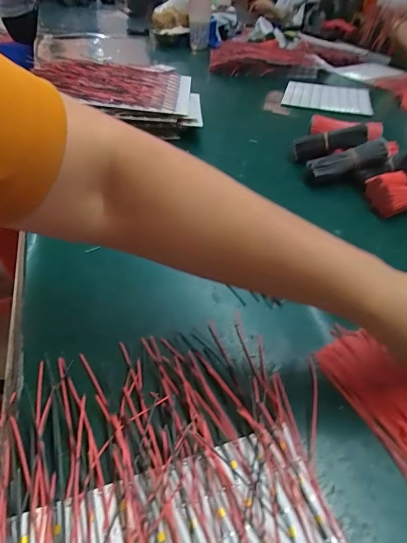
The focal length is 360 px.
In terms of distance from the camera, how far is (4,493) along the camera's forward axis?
0.741ft

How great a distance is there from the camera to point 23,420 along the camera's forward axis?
0.268m

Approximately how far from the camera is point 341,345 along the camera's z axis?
32.9cm

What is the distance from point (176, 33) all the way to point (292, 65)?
1.896 ft

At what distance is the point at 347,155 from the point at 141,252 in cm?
43.6

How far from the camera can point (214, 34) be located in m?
1.425

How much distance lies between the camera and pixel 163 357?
315 millimetres

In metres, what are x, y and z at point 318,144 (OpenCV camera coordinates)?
(0.198, -0.219, 0.611)

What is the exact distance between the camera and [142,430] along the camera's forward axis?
0.850 ft

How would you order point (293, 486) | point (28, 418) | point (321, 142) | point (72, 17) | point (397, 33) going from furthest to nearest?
point (72, 17) > point (397, 33) > point (321, 142) > point (28, 418) > point (293, 486)

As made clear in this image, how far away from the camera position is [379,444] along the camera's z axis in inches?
10.67

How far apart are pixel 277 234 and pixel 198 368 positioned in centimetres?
14.2

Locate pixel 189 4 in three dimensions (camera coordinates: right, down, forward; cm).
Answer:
(-5.7, -105.0, 139.6)

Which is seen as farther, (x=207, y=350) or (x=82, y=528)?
(x=207, y=350)

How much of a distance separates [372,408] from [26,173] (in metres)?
0.298

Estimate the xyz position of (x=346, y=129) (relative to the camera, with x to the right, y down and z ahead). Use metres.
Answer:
(0.237, -0.235, 0.590)

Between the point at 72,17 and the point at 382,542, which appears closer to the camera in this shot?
the point at 382,542

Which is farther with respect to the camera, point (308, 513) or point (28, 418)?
point (28, 418)

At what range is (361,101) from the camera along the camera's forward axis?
1.052 meters

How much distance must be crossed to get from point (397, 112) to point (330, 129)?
17.46 inches

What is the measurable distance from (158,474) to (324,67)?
1201 mm

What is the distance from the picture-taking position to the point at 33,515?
0.727ft

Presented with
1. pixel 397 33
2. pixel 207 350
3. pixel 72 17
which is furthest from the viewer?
pixel 72 17
